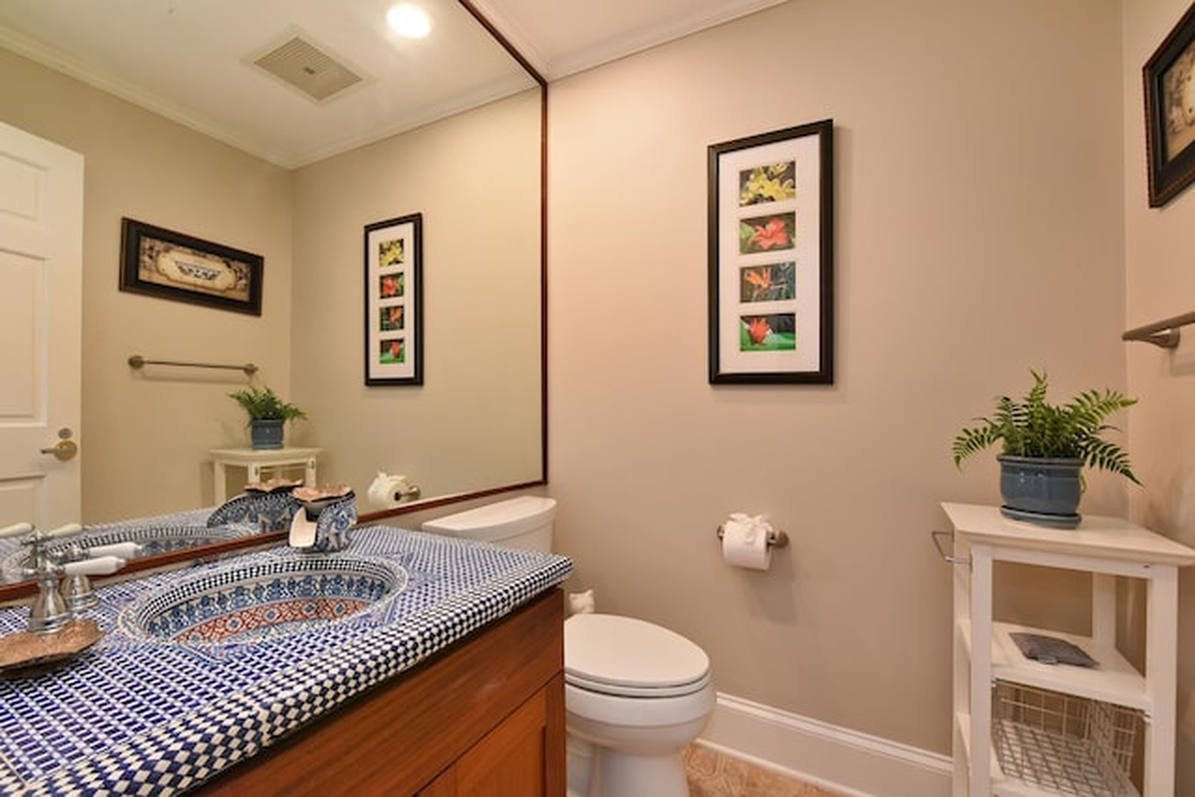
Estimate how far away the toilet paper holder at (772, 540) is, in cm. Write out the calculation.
Edge pixels: (716, 533), (789, 540)
Physical size ≈ 22.5 cm
Size in the image = √((789 − 716)² + (540 − 533)²) = 73 px
Focal length ≈ 520 px
Distance from the camera = focal length × physical size ÷ size in the image = 520 × 22.5 ÷ 73 = 160.3 cm
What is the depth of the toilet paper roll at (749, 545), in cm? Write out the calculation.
Edge pixels: (744, 513), (744, 568)
Physical size ≈ 16.6 cm
Size in the image = 568 − 513 = 55 px
Distance from the camera = focal length × physical size ÷ size in the image = 520 × 16.6 ÷ 55 = 156.9 cm
